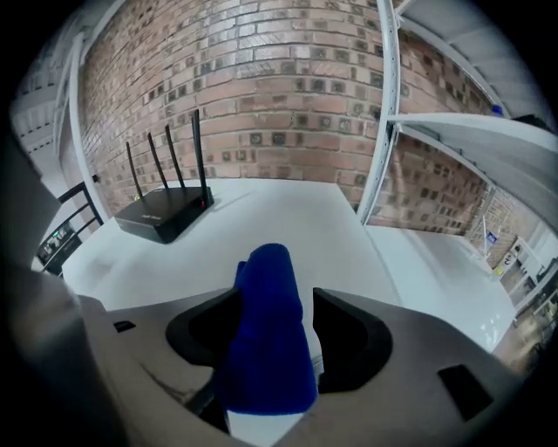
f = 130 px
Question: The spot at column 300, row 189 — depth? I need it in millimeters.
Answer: 413 millimetres

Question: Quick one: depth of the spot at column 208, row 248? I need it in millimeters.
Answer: 207 millimetres

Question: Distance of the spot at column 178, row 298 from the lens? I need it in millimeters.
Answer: 135 millimetres

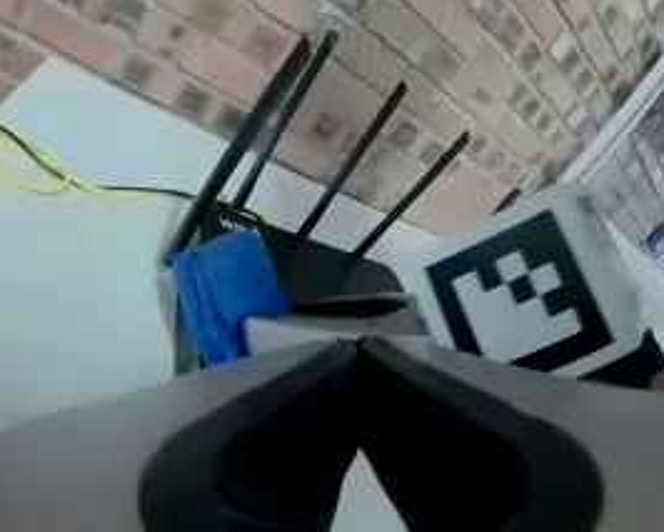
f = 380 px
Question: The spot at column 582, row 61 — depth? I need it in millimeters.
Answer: 574 millimetres

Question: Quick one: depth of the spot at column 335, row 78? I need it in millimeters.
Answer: 490 millimetres

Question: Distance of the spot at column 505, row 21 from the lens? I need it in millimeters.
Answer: 475 millimetres

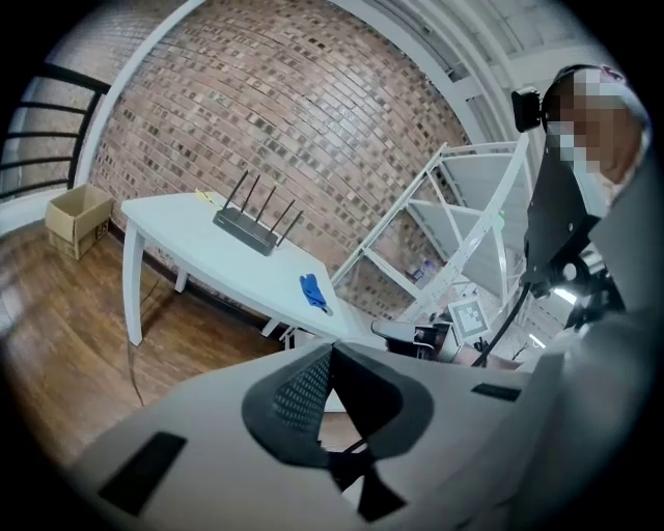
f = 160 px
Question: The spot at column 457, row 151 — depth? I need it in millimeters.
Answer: 736 millimetres

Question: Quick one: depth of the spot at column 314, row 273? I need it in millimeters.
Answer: 814 millimetres

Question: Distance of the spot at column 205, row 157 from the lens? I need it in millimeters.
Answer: 655 millimetres

